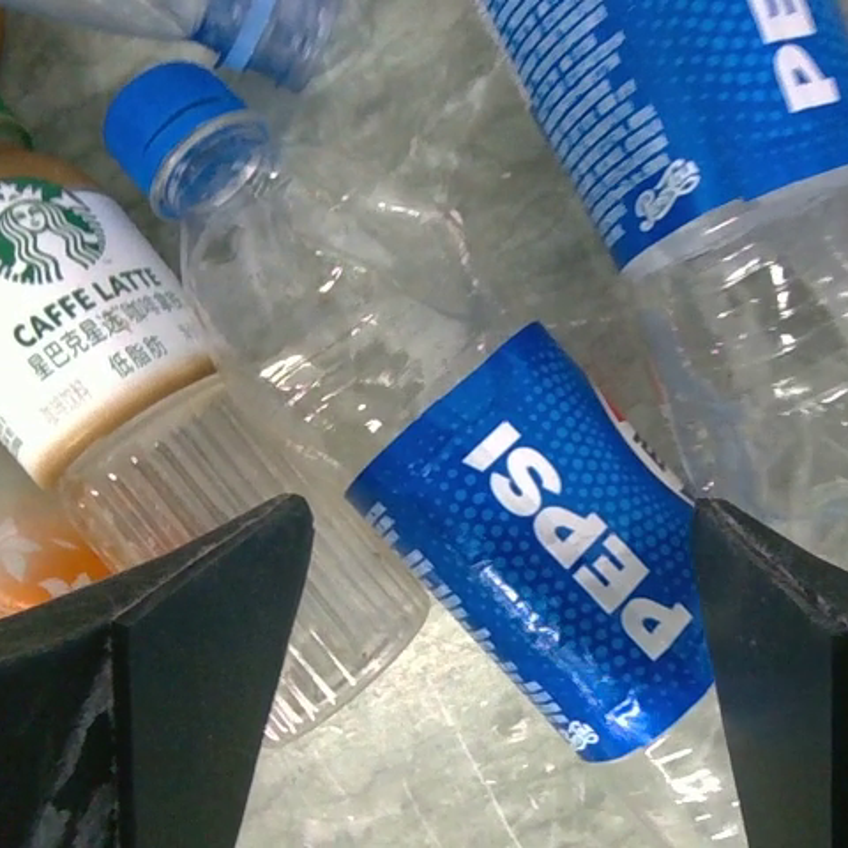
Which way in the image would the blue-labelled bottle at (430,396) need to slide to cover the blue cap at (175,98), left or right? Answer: left
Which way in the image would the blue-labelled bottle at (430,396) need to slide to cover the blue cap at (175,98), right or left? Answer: left
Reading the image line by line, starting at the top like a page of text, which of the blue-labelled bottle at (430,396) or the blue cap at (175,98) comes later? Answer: the blue-labelled bottle
